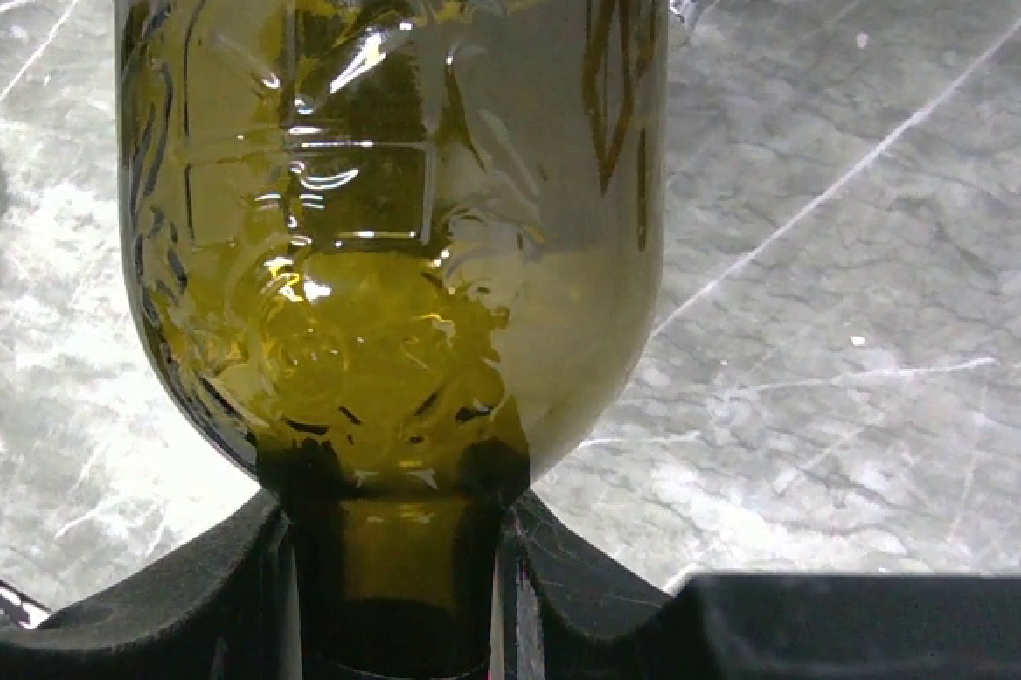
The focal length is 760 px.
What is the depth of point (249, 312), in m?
0.097
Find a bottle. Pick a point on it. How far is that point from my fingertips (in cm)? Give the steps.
Where the fingertips would meet: pixel (407, 483), depth ≈ 14.9 cm
Bottle: pixel (388, 124), depth ≈ 8.7 cm
Ahead = object depth - fingertip depth = 8.7 - 14.9 = -6.2 cm
Right of the fingertips ≈ 0.0 cm
Down from the fingertips ≈ -4.9 cm
Straight-line distance = sqrt(ahead^2 + right^2 + down^2) = sqrt((-6.2)^2 + 0.0^2 + (-4.9)^2) = 7.9 cm
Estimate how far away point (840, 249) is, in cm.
27.6
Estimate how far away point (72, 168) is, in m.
0.315
